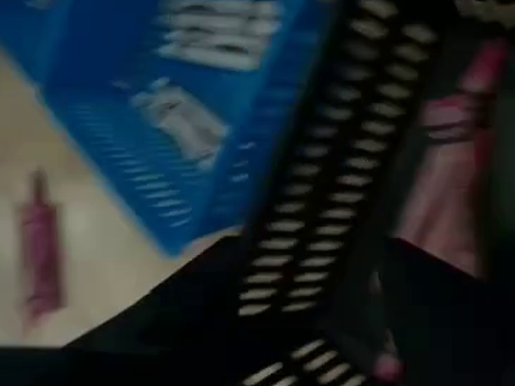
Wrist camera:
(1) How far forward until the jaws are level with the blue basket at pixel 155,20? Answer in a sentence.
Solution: In the gripper's forward direction, the gap from the tips to the blue basket at pixel 155,20 measures 178 millimetres.
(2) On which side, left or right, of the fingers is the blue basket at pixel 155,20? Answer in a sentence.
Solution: From the hand's current position, the blue basket at pixel 155,20 is to the left.
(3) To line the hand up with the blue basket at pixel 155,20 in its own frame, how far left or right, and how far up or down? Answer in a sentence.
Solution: In the gripper's own frame, pointing the fingers straight at the blue basket at pixel 155,20 calls for a shift of 78 millimetres left and 52 millimetres up.
